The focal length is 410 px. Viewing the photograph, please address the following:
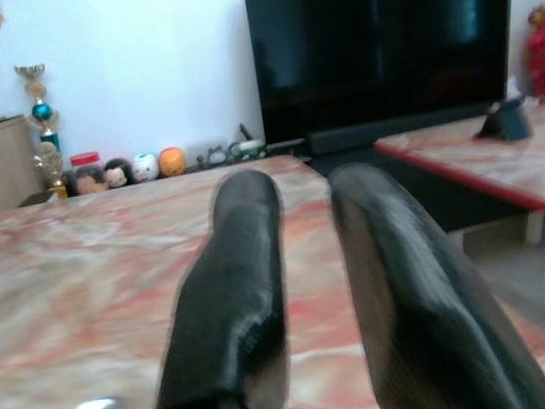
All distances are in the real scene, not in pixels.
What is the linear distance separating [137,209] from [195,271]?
72.2cm

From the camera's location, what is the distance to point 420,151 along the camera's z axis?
33.53 inches

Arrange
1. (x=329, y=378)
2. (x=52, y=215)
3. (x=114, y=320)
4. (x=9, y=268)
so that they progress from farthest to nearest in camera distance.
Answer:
(x=52, y=215)
(x=9, y=268)
(x=114, y=320)
(x=329, y=378)

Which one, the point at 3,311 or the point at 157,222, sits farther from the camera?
the point at 157,222

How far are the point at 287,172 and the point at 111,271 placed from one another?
1.430 feet

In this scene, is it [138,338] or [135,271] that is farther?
[135,271]

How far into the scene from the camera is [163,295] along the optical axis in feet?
1.469

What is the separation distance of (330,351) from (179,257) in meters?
0.262

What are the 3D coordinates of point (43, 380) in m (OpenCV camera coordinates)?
(-0.198, 0.152, 0.343)

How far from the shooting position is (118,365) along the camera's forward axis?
1.146 feet

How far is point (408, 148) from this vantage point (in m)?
0.888

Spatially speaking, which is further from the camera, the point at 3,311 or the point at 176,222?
the point at 176,222

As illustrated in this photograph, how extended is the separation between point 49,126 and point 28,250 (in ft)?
3.172

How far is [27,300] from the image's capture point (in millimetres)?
478

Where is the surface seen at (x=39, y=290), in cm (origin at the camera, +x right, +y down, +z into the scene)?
(-29.2, 10.9, 49.6)

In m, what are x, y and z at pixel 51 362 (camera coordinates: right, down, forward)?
(-0.203, 0.145, 0.365)

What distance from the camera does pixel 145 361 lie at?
0.350m

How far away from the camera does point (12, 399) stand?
327mm

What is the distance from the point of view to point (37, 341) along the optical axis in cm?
39.7

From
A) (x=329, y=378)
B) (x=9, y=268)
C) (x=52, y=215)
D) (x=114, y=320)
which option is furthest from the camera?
(x=52, y=215)

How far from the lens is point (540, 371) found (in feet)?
0.218

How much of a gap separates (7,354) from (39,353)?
35 mm

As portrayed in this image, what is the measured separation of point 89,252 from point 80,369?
0.268 m
